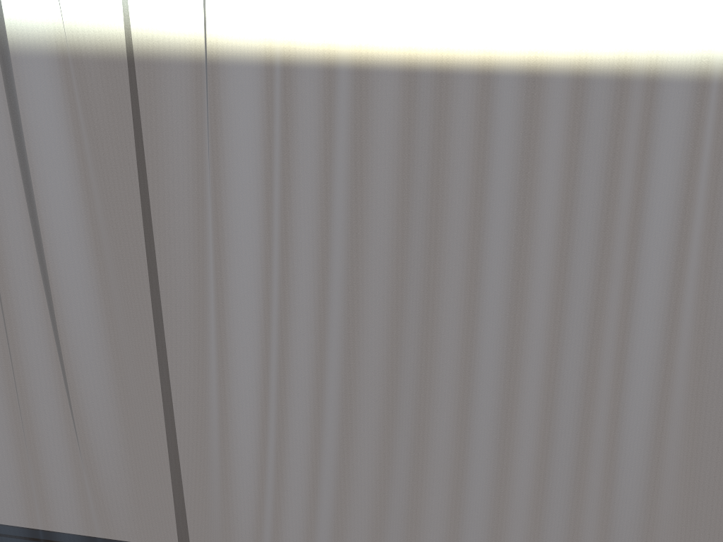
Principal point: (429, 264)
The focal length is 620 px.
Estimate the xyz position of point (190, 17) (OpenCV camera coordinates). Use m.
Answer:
(-0.40, -0.41, 1.04)

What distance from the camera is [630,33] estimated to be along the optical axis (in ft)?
2.99

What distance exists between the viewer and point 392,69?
0.99 meters

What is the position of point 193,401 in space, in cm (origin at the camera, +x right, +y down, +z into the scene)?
(-47, 27, 123)

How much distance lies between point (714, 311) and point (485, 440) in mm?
461

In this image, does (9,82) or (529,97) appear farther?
(9,82)

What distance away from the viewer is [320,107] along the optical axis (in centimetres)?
105

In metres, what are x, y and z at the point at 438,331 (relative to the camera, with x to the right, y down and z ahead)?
(0.02, 0.12, 1.09)

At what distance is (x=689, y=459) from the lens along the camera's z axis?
1126mm

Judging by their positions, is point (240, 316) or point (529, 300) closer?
point (529, 300)

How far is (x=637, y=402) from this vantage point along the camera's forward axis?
1090 millimetres

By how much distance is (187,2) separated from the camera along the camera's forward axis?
3.37 feet

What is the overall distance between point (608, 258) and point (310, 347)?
57cm

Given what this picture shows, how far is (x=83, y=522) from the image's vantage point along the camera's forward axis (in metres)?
1.36

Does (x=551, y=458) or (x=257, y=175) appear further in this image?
(x=551, y=458)

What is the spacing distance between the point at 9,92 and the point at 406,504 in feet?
3.29

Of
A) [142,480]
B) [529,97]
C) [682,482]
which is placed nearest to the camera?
[529,97]

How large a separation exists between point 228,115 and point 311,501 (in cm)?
78

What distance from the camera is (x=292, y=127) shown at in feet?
3.34

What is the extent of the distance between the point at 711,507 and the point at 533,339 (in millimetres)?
466

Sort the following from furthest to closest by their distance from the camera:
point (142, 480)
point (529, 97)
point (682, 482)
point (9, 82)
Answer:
point (142, 480) → point (682, 482) → point (9, 82) → point (529, 97)

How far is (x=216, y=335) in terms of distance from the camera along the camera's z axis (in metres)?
1.11

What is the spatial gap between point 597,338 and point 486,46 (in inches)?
20.3
